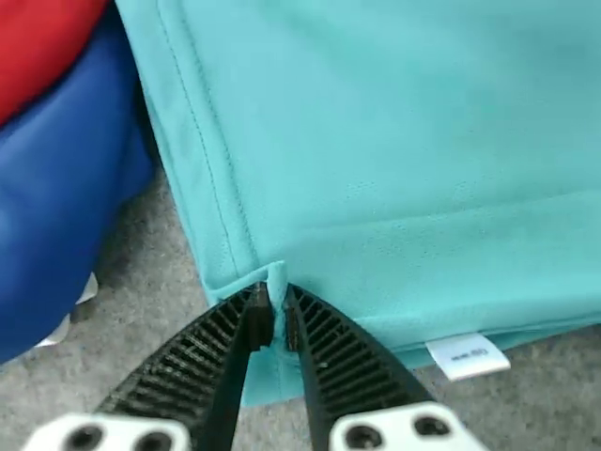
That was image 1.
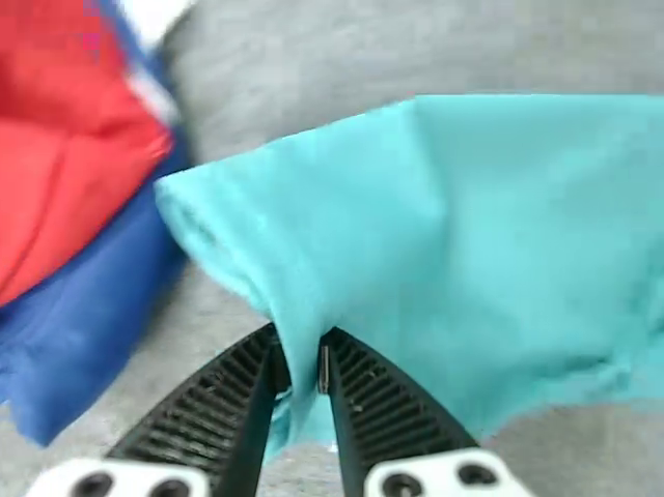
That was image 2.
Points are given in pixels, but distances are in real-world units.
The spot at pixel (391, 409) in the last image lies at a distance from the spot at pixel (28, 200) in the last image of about 5.1 inches.
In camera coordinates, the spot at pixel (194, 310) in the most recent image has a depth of 8.3 inches.
